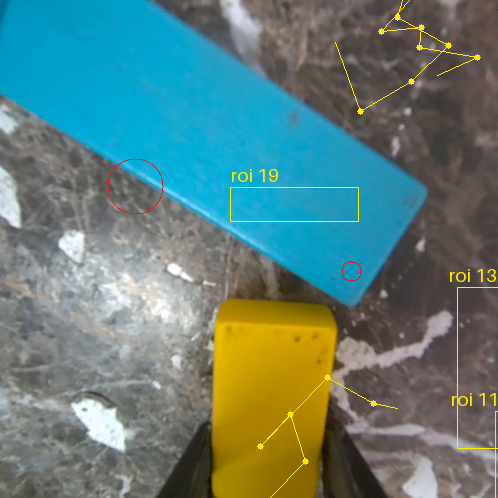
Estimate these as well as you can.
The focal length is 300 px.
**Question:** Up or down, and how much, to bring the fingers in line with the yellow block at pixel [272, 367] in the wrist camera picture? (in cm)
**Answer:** 3.4 centimeters up in the wrist view.

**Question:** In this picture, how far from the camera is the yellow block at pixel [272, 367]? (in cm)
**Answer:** That's 7.5 centimeters.

